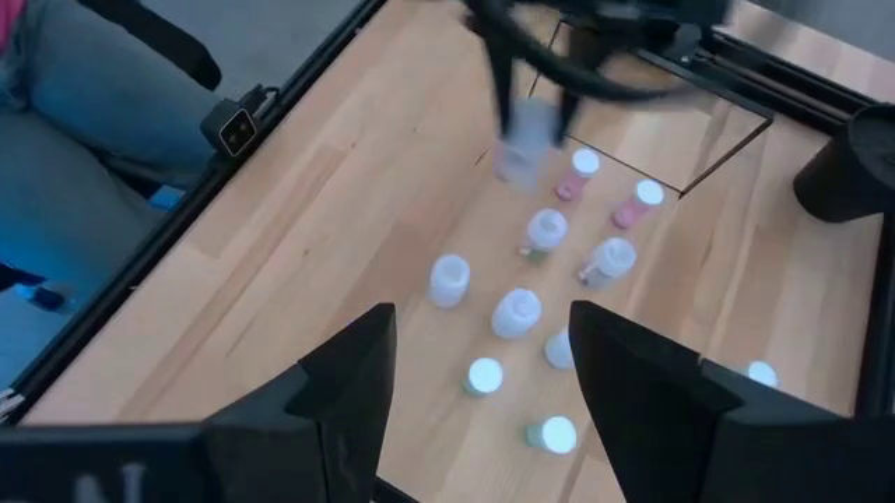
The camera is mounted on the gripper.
How far is the pink bottle near 585,159 from the end effector fingertips (cm)?
37.1 centimeters
